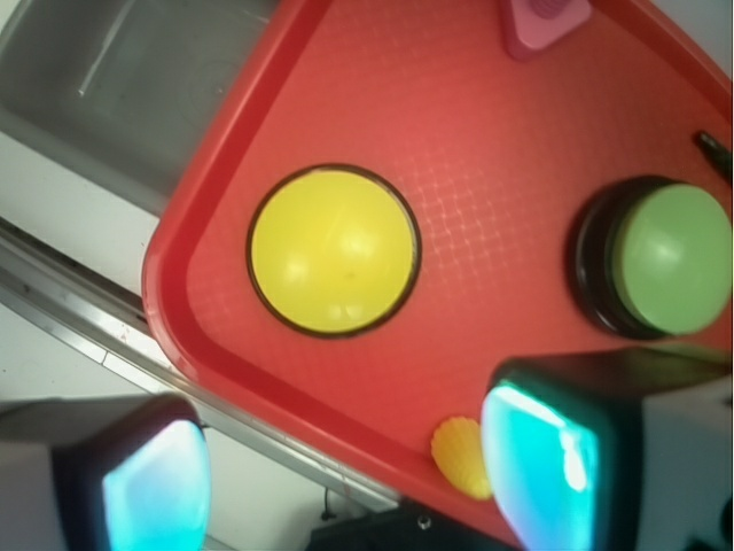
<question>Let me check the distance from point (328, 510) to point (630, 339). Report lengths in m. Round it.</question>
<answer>0.18 m</answer>
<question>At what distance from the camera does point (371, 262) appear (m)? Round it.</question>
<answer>0.16 m</answer>
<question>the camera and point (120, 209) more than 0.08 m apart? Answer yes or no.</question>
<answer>yes</answer>
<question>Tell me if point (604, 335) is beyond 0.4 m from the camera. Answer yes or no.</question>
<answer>no</answer>
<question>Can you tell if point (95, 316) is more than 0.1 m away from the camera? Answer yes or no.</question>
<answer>yes</answer>
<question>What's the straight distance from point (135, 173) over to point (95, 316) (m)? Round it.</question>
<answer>0.08 m</answer>
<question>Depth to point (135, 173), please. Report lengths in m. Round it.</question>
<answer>0.19 m</answer>
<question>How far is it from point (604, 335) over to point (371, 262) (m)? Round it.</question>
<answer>0.14 m</answer>
